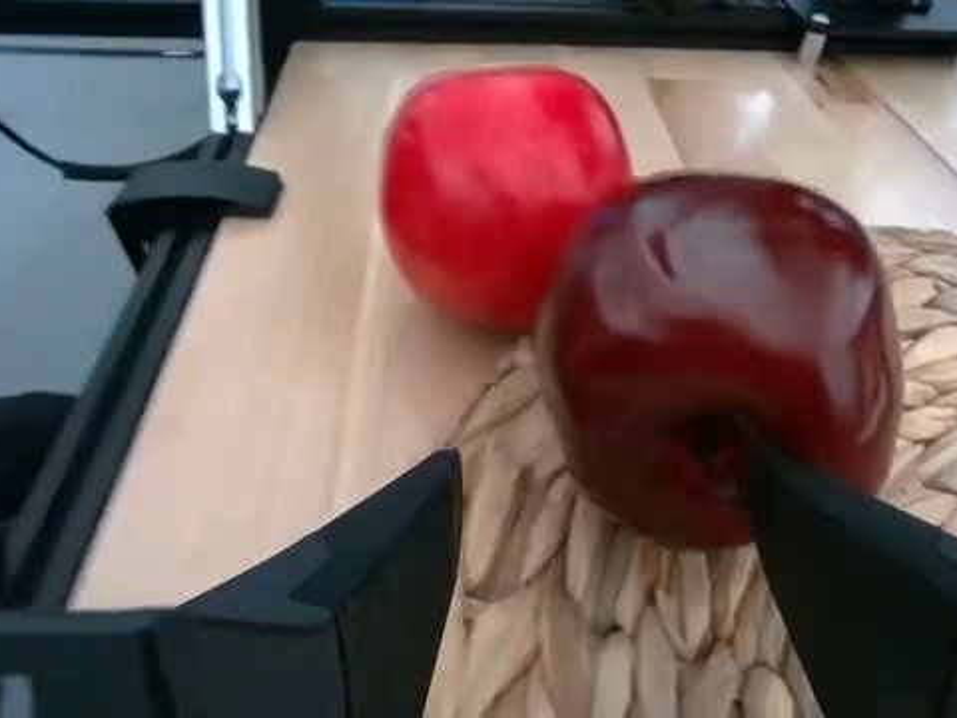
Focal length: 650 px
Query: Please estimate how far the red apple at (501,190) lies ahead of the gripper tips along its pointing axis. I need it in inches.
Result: About 3.2 inches along the axis.
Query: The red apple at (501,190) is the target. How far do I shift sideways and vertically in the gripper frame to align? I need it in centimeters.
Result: The gripper should go 2.5 centimeters to the left and 3.8 centimeters up.
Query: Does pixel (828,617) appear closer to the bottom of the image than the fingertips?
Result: Yes.
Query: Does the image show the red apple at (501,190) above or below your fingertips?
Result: In the image, the red apple at (501,190) is above the fingertips.
